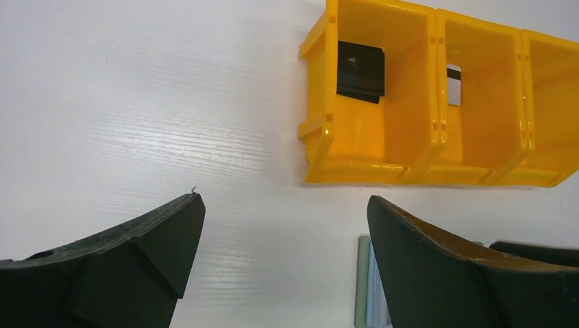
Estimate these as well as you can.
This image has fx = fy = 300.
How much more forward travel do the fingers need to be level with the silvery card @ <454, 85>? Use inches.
Roughly 10.0 inches
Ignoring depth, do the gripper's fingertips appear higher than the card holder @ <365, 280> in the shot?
Yes
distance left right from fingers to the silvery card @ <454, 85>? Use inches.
Right 8.6 inches
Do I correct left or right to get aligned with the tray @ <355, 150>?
Right
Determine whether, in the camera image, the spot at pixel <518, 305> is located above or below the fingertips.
Below
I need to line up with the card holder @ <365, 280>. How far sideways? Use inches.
Right 3.4 inches
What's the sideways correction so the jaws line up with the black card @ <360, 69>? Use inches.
Right 3.2 inches
